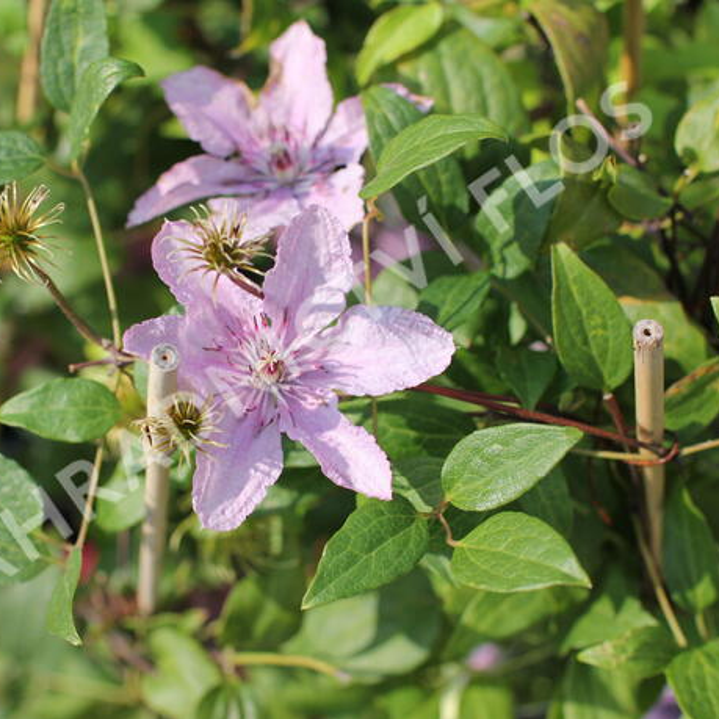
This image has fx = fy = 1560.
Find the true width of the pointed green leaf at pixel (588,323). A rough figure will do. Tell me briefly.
Probably around 26 mm.

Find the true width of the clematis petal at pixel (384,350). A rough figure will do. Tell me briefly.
Probably around 28 mm.

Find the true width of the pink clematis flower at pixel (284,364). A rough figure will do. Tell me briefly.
Probably around 103 mm.

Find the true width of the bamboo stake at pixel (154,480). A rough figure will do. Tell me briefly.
Probably around 8 mm.

